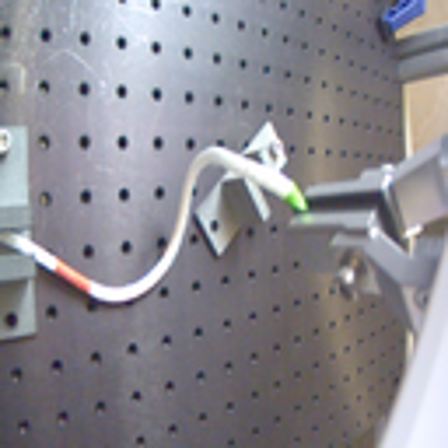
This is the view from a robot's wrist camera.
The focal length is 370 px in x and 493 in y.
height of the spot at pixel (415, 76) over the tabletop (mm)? 15
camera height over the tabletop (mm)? 218
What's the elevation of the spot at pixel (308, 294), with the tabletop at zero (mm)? 0
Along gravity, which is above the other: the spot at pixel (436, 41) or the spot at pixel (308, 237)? spot at pixel (308, 237)
